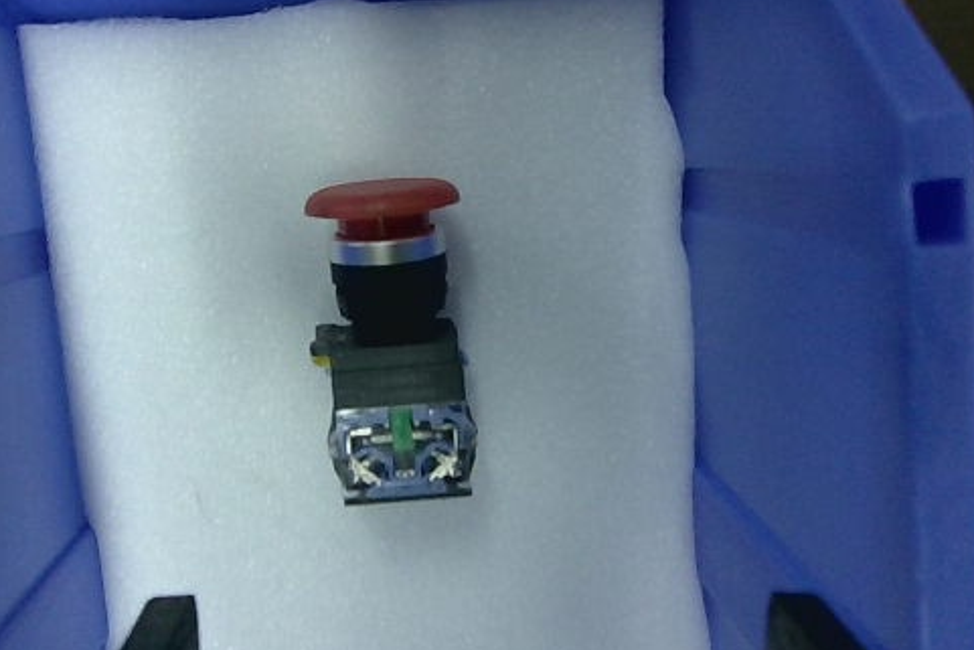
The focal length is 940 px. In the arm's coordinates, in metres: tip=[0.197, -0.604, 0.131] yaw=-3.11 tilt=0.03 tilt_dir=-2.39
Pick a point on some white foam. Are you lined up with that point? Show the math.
White foam: at (523, 618)
Going straight down, the gripper lands at: (462, 474)
Error right in the picture ≈ 0.018 m
Error up in the picture ≈ -0.053 m
Picture right, in the arm's axes = (cos(yaw), sin(yaw)) = (cos(-3.11), sin(-3.11)) = (-1.000, -0.032)
Picture up, in the arm's axes = (-sin(yaw), cos(yaw)) = (0.032, -1.000)
Move = error right × picture right + error up × picture up = 0.018 × (-1.000, -0.032) + (-0.053) × (0.032, -1.000) = (-0.020, 0.052) m
Target = tip + move = (0.197, -0.604) + (-0.020, 0.052) = (0.177, -0.552) m
Length of the move = √((-0.020)² + 0.052²) = 0.056 m
Lined up (within 0.02 m)? 0.056 ≥ 0.02, so no
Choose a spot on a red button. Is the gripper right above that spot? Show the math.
Red button: at (379, 207)
Going straight down, the gripper lands at: (462, 474)
Error right in the picture ≈ -0.019 m
Error up in the picture ≈ 0.069 m
Picture right, in the arm's axes = (cos(yaw), sin(yaw)) = (cos(-3.11), sin(-3.11)) = (-1.000, -0.032)
Picture up, in the arm's axes = (-sin(yaw), cos(yaw)) = (0.032, -1.000)
Move = error right × picture right + error up × picture up = -0.019 × (-1.000, -0.032) + 0.069 × (0.032, -1.000) = (0.021, -0.068) m
Target = tip + move = (0.197, -0.604) + (0.021, -0.068) = (0.218, -0.672) m
Length of the move = √(0.021² + (-0.068)²) = 0.071 m
Lined up (within 0.02 m)? 0.071 ≥ 0.02, so no
